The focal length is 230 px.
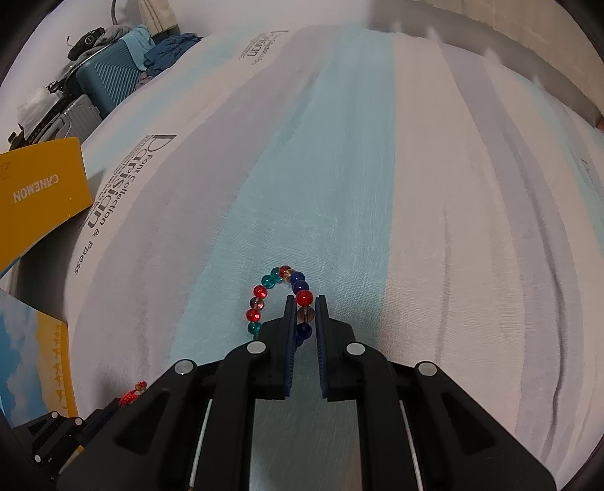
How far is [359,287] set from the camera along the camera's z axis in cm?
16.5

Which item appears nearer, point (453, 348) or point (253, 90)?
point (453, 348)

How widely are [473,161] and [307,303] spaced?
0.271 metres

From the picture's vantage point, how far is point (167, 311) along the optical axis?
16.0 centimetres

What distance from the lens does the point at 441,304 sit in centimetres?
15.2

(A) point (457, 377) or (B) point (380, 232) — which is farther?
(B) point (380, 232)

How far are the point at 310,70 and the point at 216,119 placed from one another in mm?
227

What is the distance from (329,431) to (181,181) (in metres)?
0.283

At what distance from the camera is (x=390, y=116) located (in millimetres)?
275

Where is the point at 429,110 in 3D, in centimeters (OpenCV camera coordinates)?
(18.9, -21.3, 28.4)

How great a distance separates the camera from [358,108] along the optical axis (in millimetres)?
288

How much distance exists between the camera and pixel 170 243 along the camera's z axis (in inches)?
7.60

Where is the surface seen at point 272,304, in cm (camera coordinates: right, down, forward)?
(-2.6, 4.2, 16.3)

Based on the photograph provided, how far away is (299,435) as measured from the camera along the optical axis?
11.4cm

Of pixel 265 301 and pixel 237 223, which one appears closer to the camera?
pixel 265 301

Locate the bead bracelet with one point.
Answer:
[260,292]

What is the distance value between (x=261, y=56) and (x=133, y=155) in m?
0.419

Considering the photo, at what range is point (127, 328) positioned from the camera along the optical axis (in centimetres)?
15.1
